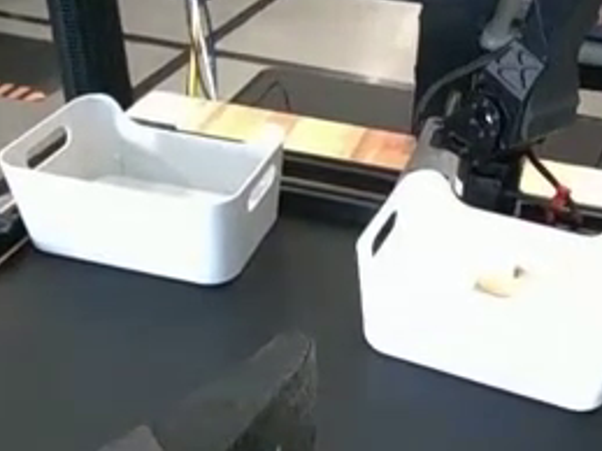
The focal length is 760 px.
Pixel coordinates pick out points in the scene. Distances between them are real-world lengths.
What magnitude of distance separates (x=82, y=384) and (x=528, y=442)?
0.966ft

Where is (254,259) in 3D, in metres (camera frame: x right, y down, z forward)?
(-0.036, 0.028, 0.634)

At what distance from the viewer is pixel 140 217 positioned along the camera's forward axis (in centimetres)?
58.2

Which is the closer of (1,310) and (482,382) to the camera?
(482,382)

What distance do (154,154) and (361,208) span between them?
0.19 m

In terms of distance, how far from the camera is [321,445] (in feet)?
1.55

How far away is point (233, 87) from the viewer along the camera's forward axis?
117.46 inches

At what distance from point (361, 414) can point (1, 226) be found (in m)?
0.33

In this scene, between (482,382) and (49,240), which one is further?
(49,240)

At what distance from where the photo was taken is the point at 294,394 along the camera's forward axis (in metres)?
0.09

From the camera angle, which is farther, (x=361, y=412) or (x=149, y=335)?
(x=149, y=335)

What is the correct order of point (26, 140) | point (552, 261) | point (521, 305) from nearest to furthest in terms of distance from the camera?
point (521, 305)
point (552, 261)
point (26, 140)

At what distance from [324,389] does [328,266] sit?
136mm

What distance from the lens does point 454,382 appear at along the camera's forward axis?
513mm

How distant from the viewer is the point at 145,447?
0.07 meters

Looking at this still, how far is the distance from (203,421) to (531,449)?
43.3 centimetres

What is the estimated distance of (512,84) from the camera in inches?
21.89

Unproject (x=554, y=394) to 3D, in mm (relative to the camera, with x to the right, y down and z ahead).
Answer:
(172, 115, 490)

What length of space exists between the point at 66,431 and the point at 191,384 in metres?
0.08

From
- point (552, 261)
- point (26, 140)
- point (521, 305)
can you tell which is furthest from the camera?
point (26, 140)

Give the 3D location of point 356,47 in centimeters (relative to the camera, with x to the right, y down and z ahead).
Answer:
(25.4, -77.9, 330.9)

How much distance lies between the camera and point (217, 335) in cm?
55.7

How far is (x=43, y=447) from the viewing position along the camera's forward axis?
0.48 m
